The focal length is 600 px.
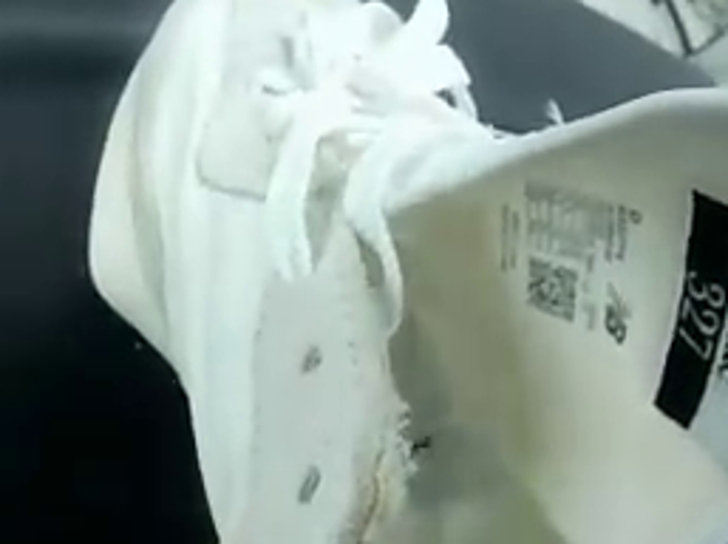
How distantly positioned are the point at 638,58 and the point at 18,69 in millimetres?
362

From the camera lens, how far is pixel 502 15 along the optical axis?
308 millimetres

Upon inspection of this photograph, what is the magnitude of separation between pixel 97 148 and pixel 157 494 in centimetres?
12.2

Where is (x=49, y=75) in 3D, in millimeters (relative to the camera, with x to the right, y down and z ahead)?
(-115, -79, 197)

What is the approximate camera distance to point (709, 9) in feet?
7.401

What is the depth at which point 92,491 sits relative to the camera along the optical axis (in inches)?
6.30

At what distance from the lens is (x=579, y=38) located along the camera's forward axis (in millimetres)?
332

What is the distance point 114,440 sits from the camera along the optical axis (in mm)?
168

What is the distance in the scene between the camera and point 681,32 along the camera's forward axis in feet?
6.347

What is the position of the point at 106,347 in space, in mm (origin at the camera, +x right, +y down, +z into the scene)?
(-81, 23, 176)

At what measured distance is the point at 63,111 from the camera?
0.639ft

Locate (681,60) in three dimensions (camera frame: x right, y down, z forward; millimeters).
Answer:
(244, -164, 389)

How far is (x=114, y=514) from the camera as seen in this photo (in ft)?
0.527

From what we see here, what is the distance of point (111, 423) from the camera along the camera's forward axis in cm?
16.9
